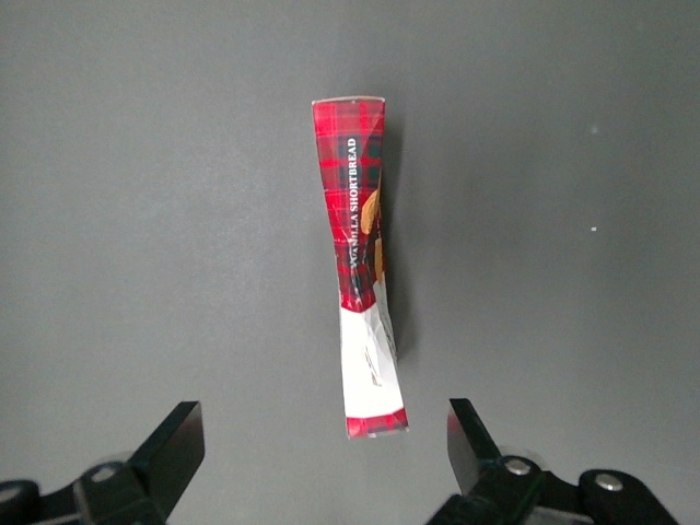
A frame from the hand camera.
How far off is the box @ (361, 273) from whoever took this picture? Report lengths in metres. 0.256 m
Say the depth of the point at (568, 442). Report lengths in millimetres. 416 mm
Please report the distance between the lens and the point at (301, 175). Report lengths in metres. 0.344 m
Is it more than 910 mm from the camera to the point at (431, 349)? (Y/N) N
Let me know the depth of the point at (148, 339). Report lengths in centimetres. 36.6 cm
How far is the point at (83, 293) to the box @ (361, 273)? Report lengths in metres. 0.252 m
